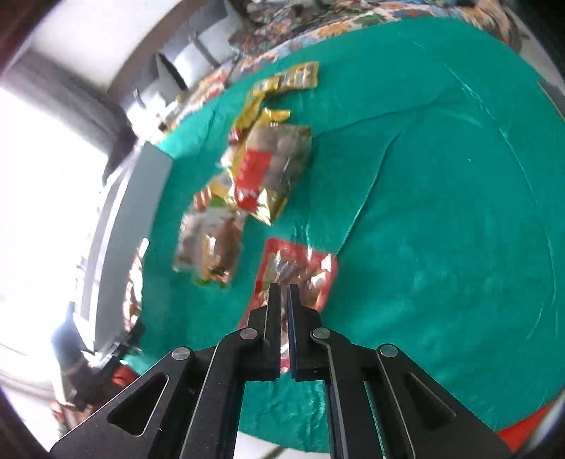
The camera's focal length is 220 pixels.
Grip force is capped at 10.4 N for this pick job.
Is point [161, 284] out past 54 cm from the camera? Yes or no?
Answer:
No
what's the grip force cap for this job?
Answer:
10.4 N
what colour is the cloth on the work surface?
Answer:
The cloth is green.
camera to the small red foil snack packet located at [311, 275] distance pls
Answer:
The camera is 18.3 cm from the small red foil snack packet located at [311, 275].
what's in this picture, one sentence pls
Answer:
A dark gripper points at several shiny packets lying on a cloth-covered surface, with a pale box-like object and blurry clutter around the edges.
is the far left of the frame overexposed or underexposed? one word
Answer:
Overexposed
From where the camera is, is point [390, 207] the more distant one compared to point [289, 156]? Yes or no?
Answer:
No
